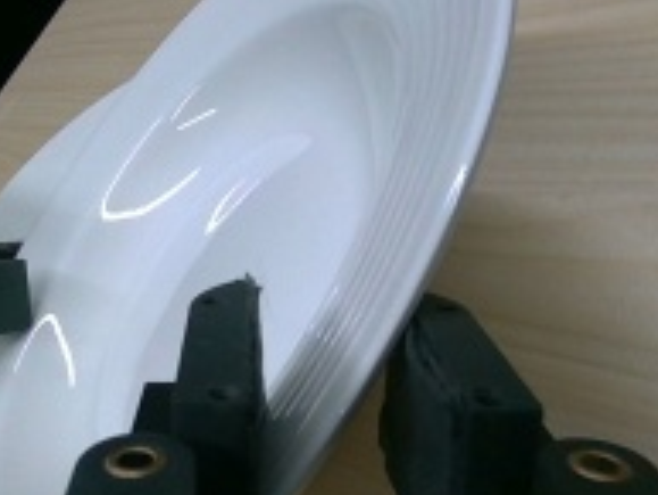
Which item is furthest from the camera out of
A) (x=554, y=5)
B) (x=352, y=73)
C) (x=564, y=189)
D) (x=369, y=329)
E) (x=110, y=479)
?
(x=554, y=5)

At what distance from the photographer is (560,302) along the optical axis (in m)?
0.193

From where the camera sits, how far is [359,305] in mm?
92

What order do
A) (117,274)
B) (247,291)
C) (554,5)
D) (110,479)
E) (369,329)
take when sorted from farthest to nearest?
(554,5), (117,274), (247,291), (369,329), (110,479)

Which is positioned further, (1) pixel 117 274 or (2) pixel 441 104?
(1) pixel 117 274

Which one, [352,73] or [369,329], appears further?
[352,73]

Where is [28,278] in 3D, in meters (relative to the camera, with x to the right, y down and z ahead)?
(-0.105, 0.011, 0.250)

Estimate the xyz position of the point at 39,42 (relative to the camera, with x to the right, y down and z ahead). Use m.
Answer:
(-0.206, -0.145, 0.519)

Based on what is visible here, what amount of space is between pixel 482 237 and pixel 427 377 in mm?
140

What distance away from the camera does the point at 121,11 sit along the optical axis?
1.516ft

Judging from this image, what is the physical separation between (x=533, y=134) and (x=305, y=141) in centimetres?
7.2

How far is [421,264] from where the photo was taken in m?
0.087

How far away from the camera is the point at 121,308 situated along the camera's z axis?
0.751 ft

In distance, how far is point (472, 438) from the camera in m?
0.073

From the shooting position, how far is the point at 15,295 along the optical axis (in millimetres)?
229

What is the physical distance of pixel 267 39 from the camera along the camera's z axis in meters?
0.213

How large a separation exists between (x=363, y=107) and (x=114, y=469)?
0.431 feet

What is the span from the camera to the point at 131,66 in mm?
409

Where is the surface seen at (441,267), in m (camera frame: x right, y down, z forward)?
(0.032, 0.006, 0.219)

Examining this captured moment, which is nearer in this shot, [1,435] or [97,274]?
[1,435]

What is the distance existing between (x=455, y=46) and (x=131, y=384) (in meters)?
0.137

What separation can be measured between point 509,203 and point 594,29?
0.066m

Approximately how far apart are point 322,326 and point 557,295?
0.115 metres
